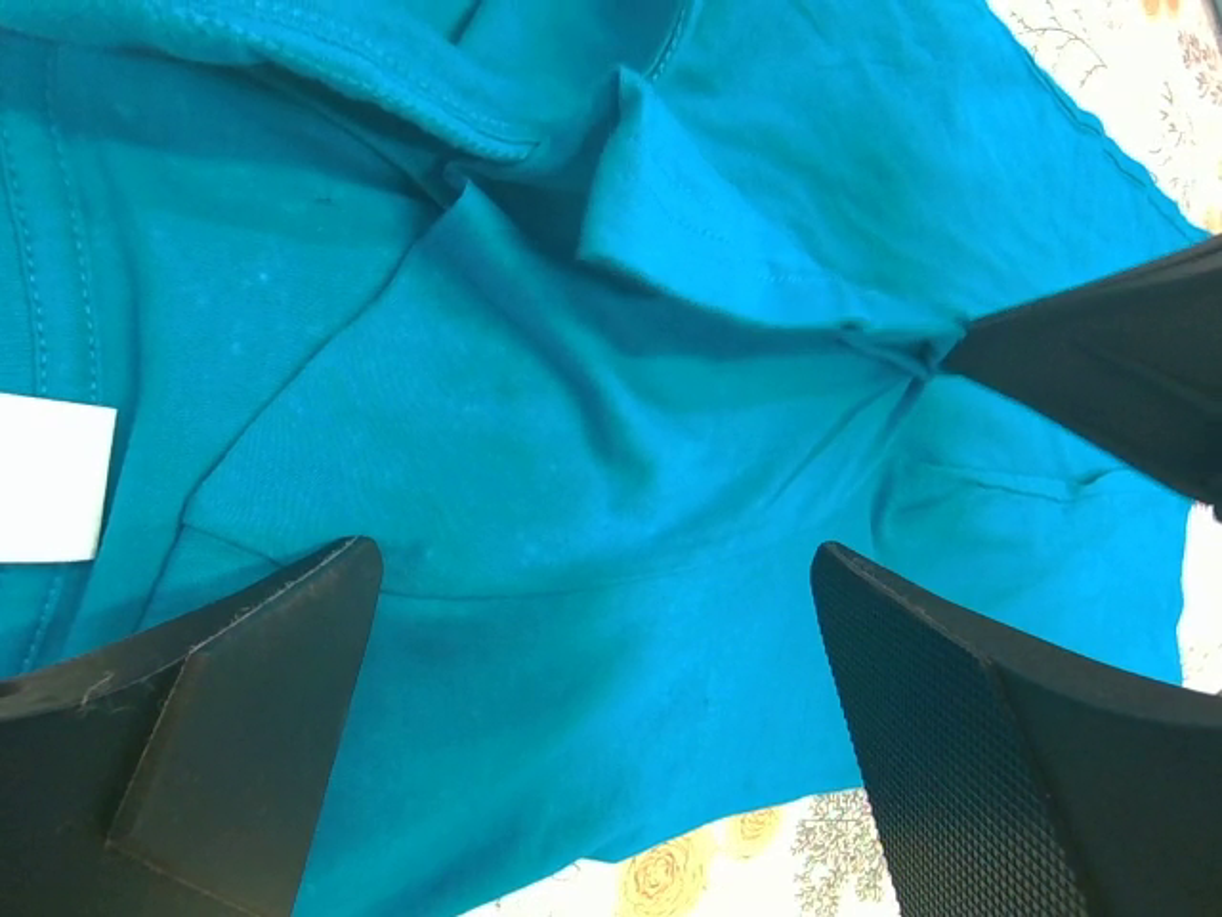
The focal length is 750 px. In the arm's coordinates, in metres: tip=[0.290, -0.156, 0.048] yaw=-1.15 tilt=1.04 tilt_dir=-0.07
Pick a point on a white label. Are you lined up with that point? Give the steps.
White label: pixel (58, 444)
Spot straight below the gripper: (508, 542)
Error right in the image ~ -0.085 m
Error up in the image ~ 0.021 m
Image right, in the arm's axes = (cos(yaw), sin(yaw)) = (cos(-1.15), sin(-1.15)) = (0.408, -0.913)
Image up, in the arm's axes = (-sin(yaw), cos(yaw)) = (0.913, 0.408)
Move = error right * image right + error up * image up = -0.085 * (0.408, -0.913) + 0.021 * (0.913, 0.408) = (-0.016, 0.086) m
New position = tip + move = (0.290, -0.156) + (-0.016, 0.086) = (0.274, -0.070) m
Distance to move = sqrt((-0.016)**2 + 0.086**2) = 0.087 m
Lined up (within 0.02 m)? 0.087 >= 0.02, so no
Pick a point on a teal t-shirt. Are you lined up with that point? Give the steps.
Teal t-shirt: pixel (569, 300)
Spot straight below the gripper: (508, 542)
Error right in the image ~ 0.016 m
Error up in the image ~ 0.058 m
Image right, in the arm's axes = (cos(yaw), sin(yaw)) = (cos(-1.15), sin(-1.15)) = (0.408, -0.913)
Image up, in the arm's axes = (-sin(yaw), cos(yaw)) = (0.913, 0.408)
Move = error right * image right + error up * image up = 0.016 * (0.408, -0.913) + 0.058 * (0.913, 0.408) = (0.059, 0.009) m
New position = tip + move = (0.290, -0.156) + (0.059, 0.009) = (0.349, -0.147) m
Distance to move = sqrt(0.059**2 + 0.009**2) = 0.060 m
Lined up (within 0.02 m)? 0.060 >= 0.02, so no
